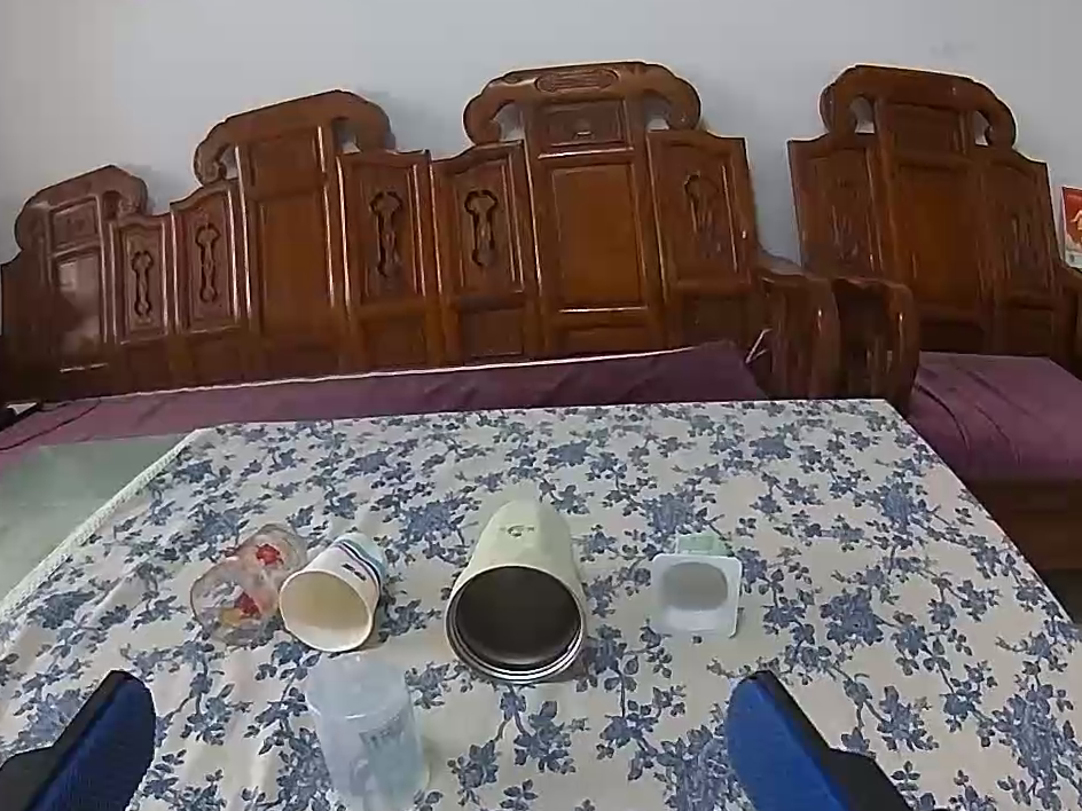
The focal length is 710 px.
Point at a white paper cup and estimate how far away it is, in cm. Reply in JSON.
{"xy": [327, 604], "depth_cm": 50.9}
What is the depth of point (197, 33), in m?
1.486
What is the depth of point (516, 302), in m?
1.498
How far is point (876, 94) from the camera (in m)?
1.157
